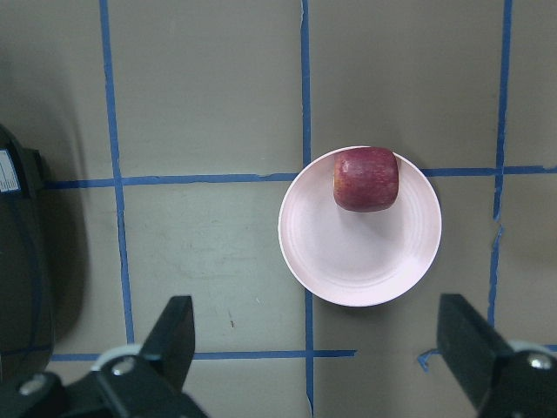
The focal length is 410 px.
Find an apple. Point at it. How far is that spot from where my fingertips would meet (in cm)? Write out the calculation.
Where the fingertips would meet: at (314, 306), depth: about 15.9 cm
Apple: at (366, 170), depth: about 43.6 cm
Ahead = object depth - fingertip depth = 43.6 - 15.9 = 27.7 cm
Right of the fingertips: about 7.5 cm
Down from the fingertips: about -7.8 cm
Total distance = sqrt(ahead^2 + right^2 + down^2) = sqrt(27.7^2 + 7.5^2 + (-7.8)^2) = 29.7 cm
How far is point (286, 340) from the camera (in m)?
0.544
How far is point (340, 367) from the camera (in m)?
0.549
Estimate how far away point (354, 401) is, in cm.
55.6
